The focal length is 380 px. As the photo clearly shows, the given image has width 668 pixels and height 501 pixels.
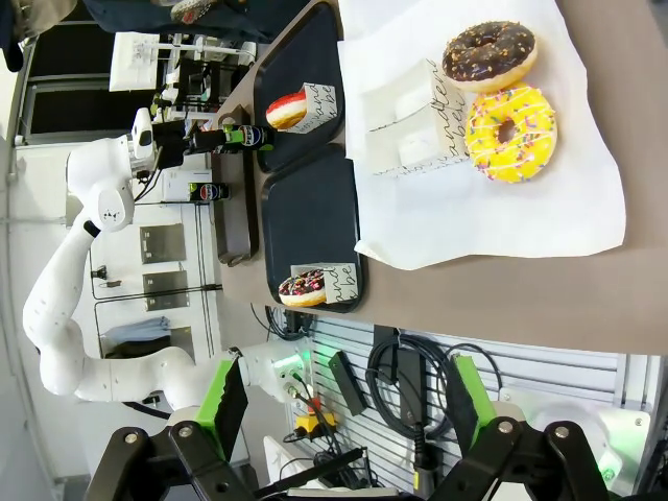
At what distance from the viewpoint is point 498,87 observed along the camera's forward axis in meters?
0.30

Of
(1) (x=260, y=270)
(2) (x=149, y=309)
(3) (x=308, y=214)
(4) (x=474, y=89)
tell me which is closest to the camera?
(4) (x=474, y=89)

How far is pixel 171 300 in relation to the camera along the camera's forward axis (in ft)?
10.51

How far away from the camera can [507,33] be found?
0.905ft

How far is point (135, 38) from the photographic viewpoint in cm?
207.2

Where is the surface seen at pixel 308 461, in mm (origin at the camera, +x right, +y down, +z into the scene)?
(-50, 498, 863)

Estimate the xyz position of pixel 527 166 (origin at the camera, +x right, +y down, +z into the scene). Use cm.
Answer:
(17.4, -8.4, 29.5)

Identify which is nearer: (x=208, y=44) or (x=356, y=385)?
(x=356, y=385)

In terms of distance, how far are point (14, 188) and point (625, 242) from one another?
3.91m

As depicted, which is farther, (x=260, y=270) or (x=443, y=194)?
(x=260, y=270)

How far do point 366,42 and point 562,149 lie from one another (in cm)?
30.0

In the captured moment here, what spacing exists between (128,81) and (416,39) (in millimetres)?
2446

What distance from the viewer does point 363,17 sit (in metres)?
0.45

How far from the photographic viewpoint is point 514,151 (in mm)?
303

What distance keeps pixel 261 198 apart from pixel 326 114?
0.27 meters

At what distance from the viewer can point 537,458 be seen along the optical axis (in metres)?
0.08

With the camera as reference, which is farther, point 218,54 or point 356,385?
point 218,54

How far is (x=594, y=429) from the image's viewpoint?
317 millimetres

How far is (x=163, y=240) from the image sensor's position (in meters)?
3.17

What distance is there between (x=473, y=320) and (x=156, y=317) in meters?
3.24

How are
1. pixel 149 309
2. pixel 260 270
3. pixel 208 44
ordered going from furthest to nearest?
pixel 149 309 > pixel 208 44 > pixel 260 270

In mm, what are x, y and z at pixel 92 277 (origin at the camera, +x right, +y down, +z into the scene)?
(-2063, 129, 2892)

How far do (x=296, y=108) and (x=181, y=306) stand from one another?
3050mm
